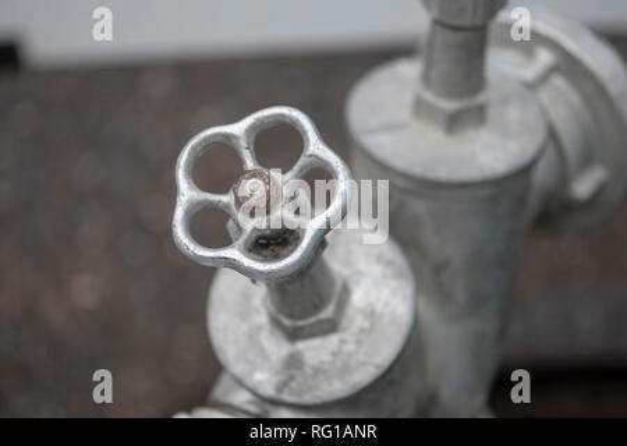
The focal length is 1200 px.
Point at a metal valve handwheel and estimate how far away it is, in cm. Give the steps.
Location: (231, 202)
Endpoints: (186, 254), (322, 141)
Size in the image = √((322 − 186)² + (254 − 141)²) = 177 px
True size ≈ 6.4 cm
Distance = focal length × true size ÷ size in the image = 1200 × 6.4 ÷ 177 = 43.4 cm
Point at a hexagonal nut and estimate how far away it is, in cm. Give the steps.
Location: (316, 321)
Endpoints: (282, 331), (347, 300)
Size in the image = √((347 − 282)² + (331 − 300)²) = 72 px
True size ≈ 3.0 cm
Distance = focal length × true size ÷ size in the image = 1200 × 3.0 ÷ 72 = 50.0 cm
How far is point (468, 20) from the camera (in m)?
0.53
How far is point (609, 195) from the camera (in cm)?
69.1
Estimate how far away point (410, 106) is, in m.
0.59
